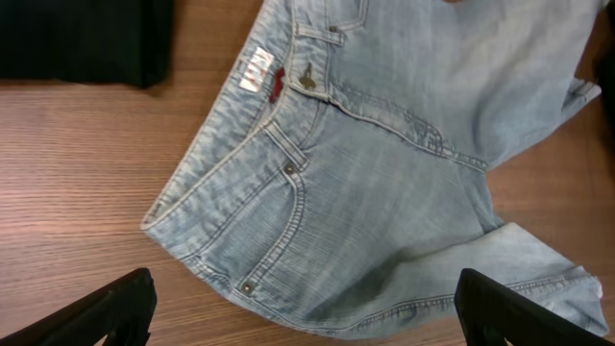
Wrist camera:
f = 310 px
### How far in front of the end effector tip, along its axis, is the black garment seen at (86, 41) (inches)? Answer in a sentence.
The fingertips would draw even with the black garment seen at (86, 41) after a forward move of 6.5 in.

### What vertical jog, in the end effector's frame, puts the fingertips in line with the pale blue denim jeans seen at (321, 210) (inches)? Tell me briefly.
It's 3.4 in down.

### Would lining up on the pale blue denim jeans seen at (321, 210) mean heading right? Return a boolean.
true

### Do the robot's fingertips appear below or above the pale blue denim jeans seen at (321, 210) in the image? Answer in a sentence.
In the image, the robot's fingertips are below the pale blue denim jeans seen at (321, 210).

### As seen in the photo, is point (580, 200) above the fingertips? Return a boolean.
True.

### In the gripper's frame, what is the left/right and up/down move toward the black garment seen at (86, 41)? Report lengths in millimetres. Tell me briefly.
The gripper should go 155 mm left and 60 mm up.

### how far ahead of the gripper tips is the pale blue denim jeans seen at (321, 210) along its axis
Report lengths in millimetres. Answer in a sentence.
The remaining forward travel before the fingers are even with the pale blue denim jeans seen at (321, 210) is 176 mm.

